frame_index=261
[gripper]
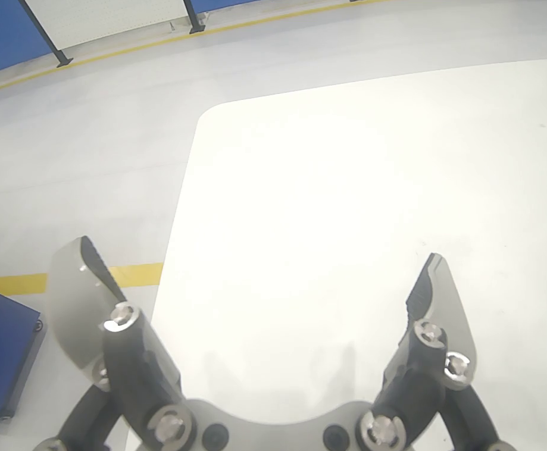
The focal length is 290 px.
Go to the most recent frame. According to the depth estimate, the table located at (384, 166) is 38.7 cm from the camera.
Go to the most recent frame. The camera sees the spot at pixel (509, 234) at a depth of 29.3 cm.
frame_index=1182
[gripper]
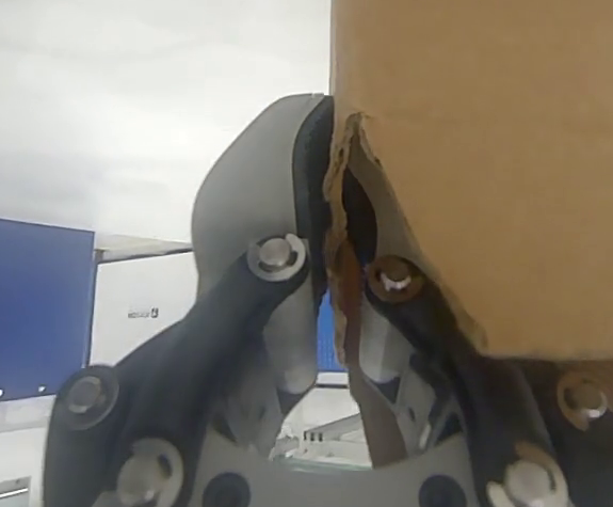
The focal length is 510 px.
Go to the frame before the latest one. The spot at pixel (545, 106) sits 40.4 cm from the camera.
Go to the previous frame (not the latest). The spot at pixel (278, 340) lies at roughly 27.2 cm from the camera.
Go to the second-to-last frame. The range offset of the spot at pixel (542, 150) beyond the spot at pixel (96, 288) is 27.1 cm.
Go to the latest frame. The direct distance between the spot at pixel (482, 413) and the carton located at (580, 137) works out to 5.4 cm.
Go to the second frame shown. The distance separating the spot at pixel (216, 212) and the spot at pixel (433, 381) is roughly 5.7 cm.
